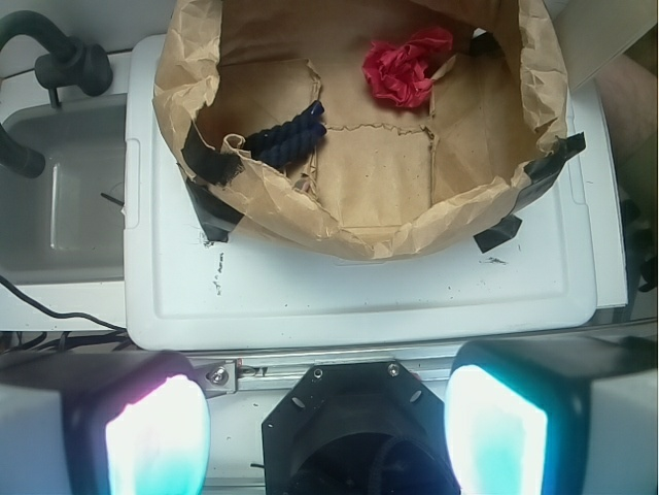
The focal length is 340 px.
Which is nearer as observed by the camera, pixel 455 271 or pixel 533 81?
pixel 533 81

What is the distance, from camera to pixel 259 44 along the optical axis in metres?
0.294

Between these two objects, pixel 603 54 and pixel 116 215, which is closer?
pixel 603 54

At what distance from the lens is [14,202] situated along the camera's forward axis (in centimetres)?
35.4

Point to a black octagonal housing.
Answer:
(345, 427)

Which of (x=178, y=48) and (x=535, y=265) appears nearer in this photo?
(x=178, y=48)

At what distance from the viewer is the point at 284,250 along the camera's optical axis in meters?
0.287

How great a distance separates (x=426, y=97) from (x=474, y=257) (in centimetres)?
13.9

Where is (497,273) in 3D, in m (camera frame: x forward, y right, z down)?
(0.281, 0.156, 0.018)

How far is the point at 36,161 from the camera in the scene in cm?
25.3

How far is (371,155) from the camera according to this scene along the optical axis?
0.968 ft

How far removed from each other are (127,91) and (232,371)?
286mm

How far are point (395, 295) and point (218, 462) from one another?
0.673ft

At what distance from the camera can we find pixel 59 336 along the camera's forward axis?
1.025 feet

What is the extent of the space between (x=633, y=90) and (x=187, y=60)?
479 mm

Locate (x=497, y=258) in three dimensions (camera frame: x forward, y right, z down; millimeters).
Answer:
(282, 156, 5)

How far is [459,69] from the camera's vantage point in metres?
0.289

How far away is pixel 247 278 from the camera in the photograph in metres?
0.287
